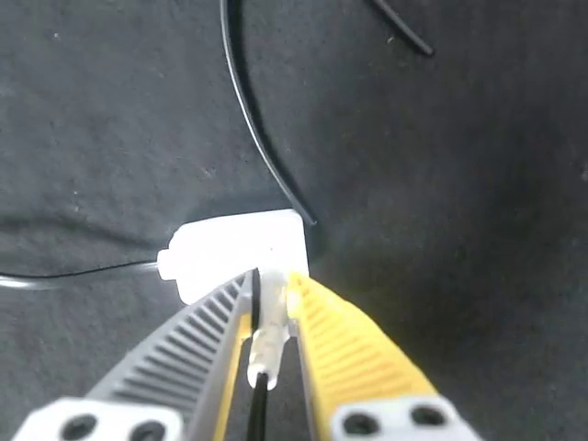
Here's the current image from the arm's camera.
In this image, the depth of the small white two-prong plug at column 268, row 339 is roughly 126 mm.
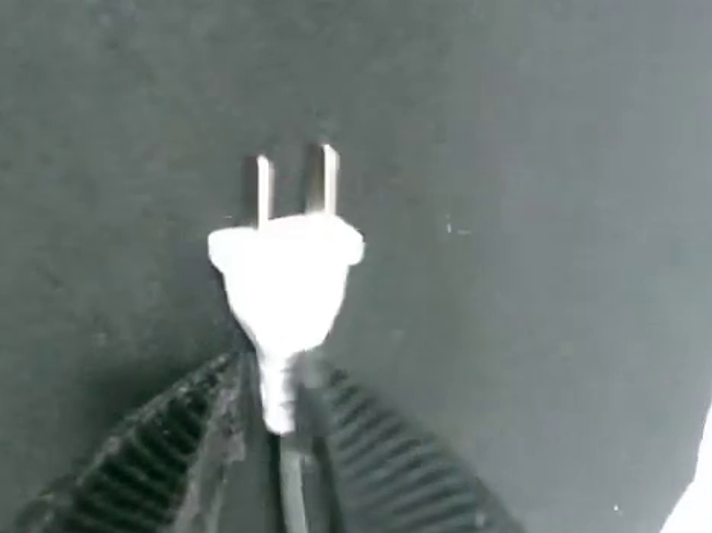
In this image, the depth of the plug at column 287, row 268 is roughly 119 mm.
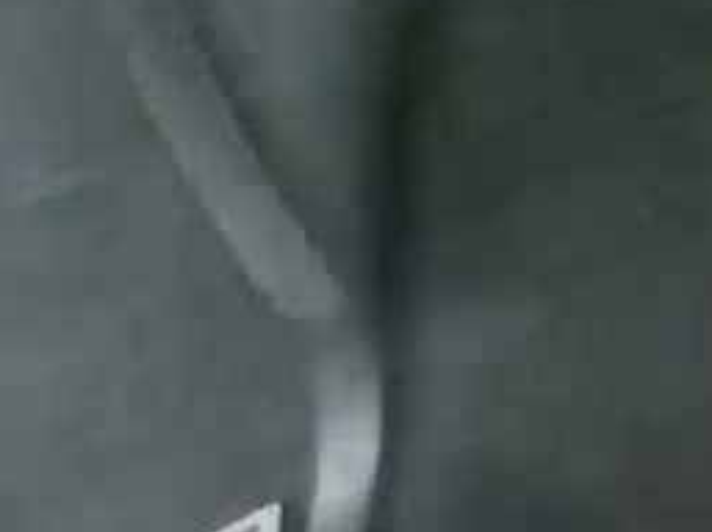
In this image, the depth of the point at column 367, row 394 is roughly 151 mm.
